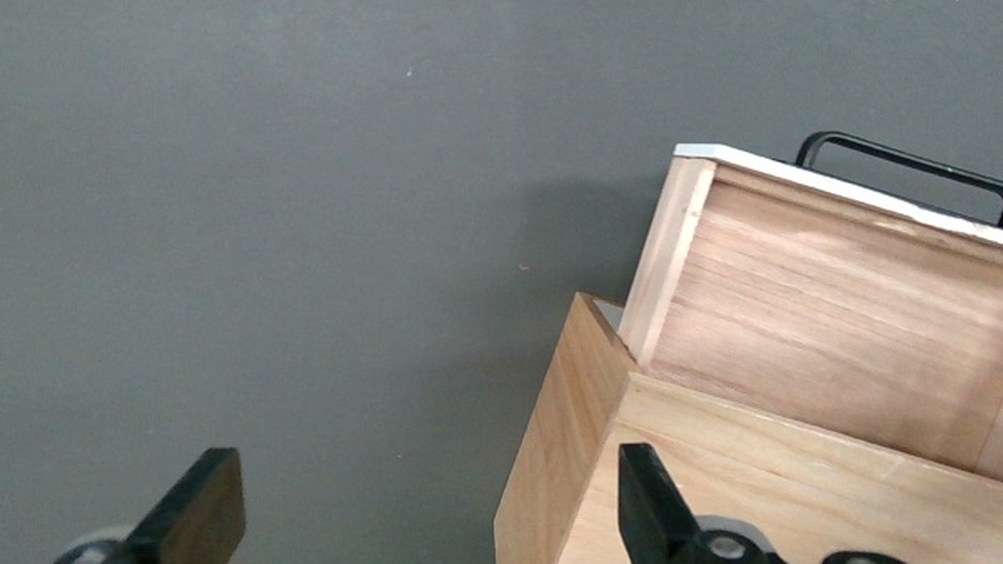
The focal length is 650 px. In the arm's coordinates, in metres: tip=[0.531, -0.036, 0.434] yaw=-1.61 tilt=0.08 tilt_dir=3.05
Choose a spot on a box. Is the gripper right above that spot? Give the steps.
Box: at (736, 503)
Where the gripper would land: (465, 233)
Offset right in the image ~ 0.180 m
Offset up in the image ~ -0.152 m
Image right, in the arm's axes = (cos(yaw), sin(yaw)) = (cos(-1.61), sin(-1.61)) = (-0.039, -0.999)
Image up, in the arm's axes = (-sin(yaw), cos(yaw)) = (0.999, -0.039)
Move = offset right * image right + offset up * image up = 0.180 * (-0.039, -0.999) + (-0.152) * (0.999, -0.039) = (-0.159, -0.174) m
New position = tip + move = (0.531, -0.036) + (-0.159, -0.174) = (0.372, -0.210) m
Distance to move = sqrt((-0.159)**2 + (-0.174)**2) = 0.236 m
Lined up (within 0.02 m)? 0.236 >= 0.02, so no
